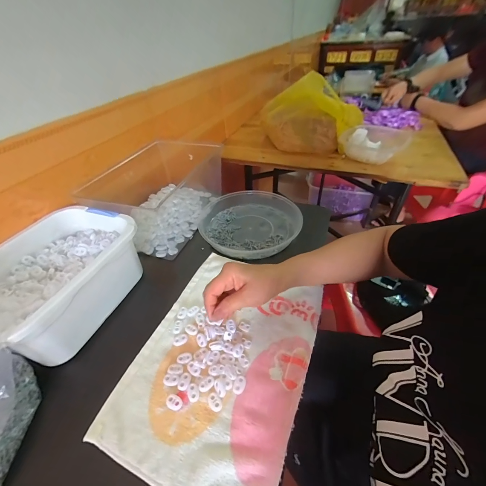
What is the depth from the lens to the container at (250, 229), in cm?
57.5
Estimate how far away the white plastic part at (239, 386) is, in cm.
32.4
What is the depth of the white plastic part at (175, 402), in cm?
31.4
